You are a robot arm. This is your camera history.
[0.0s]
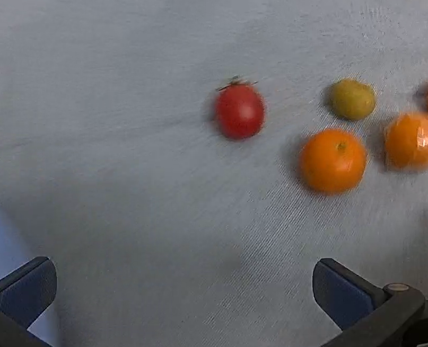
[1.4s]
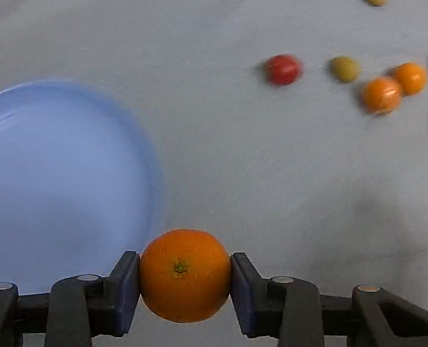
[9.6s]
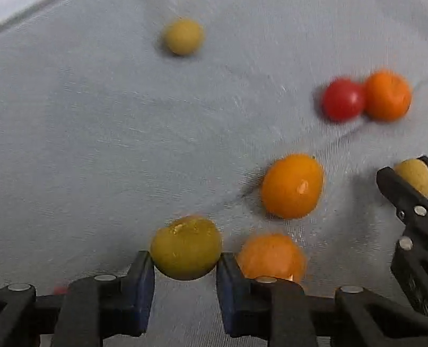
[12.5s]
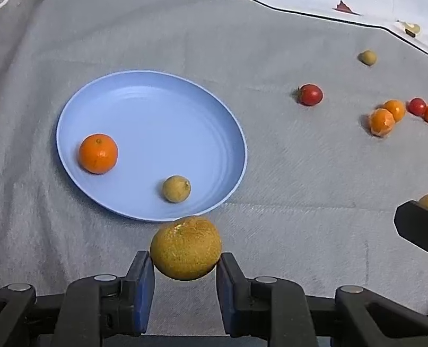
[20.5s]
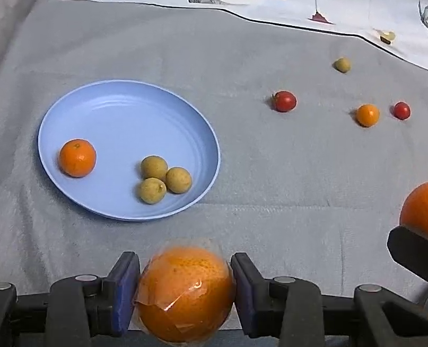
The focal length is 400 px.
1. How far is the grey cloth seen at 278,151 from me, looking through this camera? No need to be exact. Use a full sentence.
Relative to the camera, the grey cloth seen at 278,151 sits at a depth of 50 cm.
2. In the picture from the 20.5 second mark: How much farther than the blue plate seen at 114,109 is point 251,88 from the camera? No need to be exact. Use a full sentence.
The depth gap between the blue plate seen at 114,109 and the farther point 251,88 is 11 cm.
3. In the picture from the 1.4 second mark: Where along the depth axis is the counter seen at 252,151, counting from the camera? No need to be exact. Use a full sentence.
The distance from the camera to the counter seen at 252,151 comes out to 34 cm.
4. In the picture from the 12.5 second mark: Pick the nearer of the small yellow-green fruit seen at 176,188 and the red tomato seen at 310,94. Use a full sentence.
Comparing how far the small yellow-green fruit seen at 176,188 and the red tomato seen at 310,94 are from the camera, the nearer is the small yellow-green fruit.
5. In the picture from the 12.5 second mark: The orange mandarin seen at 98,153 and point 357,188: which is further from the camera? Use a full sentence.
Between the orange mandarin seen at 98,153 and point 357,188, the object deeper in the scene is point 357,188.
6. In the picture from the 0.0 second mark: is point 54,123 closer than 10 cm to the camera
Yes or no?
No.
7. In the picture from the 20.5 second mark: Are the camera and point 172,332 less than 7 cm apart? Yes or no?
No.
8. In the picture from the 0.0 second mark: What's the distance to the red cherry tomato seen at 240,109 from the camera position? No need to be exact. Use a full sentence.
Measured from the camera, the red cherry tomato seen at 240,109 is 22 cm away.
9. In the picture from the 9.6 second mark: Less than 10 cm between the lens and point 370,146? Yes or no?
No.
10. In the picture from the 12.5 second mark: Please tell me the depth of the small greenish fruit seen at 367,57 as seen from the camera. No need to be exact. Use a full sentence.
Along the camera's viewing axis, the small greenish fruit seen at 367,57 is 62 cm out.
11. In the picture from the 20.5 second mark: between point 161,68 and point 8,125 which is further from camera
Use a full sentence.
As for point 161,68 and point 8,125, the farther away is point 161,68.
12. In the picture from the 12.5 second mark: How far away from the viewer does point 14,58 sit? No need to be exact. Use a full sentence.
The depth of point 14,58 is 41 cm.
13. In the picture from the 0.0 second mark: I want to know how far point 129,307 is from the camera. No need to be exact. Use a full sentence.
By my estimate, point 129,307 is 20 cm from the camera.
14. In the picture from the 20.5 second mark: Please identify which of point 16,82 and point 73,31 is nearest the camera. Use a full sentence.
Depth-wise, of point 16,82 and point 73,31, the nearer is point 16,82.
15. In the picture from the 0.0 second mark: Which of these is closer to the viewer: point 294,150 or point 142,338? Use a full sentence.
Of point 294,150 and point 142,338, the lower depth value goes to point 142,338.
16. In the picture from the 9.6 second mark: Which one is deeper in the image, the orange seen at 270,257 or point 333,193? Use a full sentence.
Between the orange seen at 270,257 and point 333,193, the one that lies farther from the camera is point 333,193.
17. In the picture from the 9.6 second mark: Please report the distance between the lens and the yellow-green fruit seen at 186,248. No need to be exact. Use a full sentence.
Relative to the camera, the yellow-green fruit seen at 186,248 sits at a depth of 14 cm.
